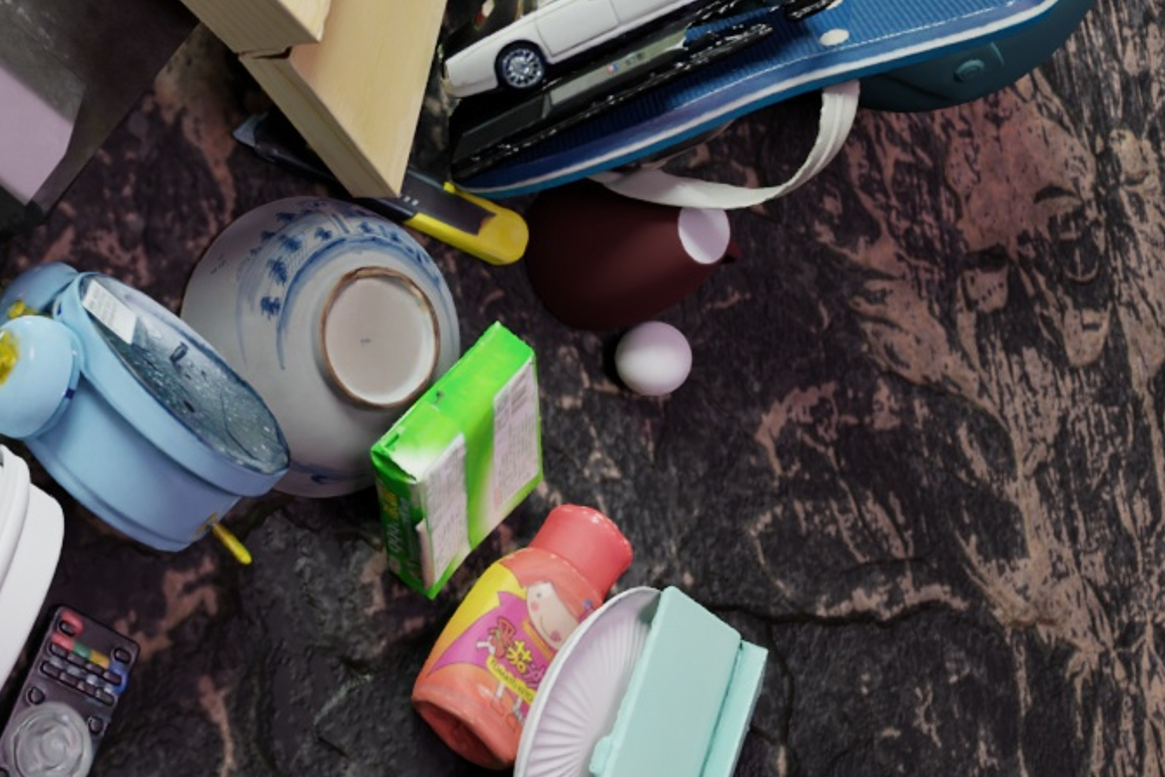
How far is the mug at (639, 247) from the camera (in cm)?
83.1
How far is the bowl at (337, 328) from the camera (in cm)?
74.1
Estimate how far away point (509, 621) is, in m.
0.77
